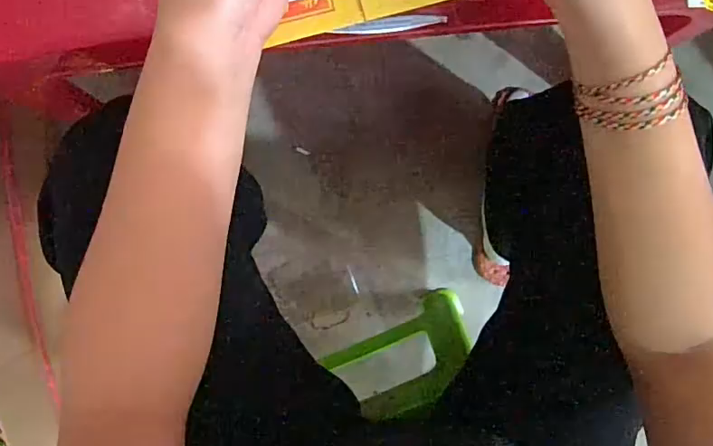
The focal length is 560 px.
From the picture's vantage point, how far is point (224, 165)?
0.813ft

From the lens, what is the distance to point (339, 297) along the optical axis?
804 millimetres

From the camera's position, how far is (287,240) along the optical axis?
2.599 ft

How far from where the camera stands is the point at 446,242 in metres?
0.798

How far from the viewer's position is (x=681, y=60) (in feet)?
2.546

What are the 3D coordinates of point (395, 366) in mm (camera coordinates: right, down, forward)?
(60, 217, 821)

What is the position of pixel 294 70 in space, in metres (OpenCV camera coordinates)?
(-0.086, -0.214, 0.762)

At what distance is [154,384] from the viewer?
259 millimetres

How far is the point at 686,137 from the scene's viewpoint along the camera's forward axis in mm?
234

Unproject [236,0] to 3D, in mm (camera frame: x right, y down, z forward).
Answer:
(-46, -84, 197)

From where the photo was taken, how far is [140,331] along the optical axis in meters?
0.250

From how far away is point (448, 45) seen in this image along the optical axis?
745 millimetres
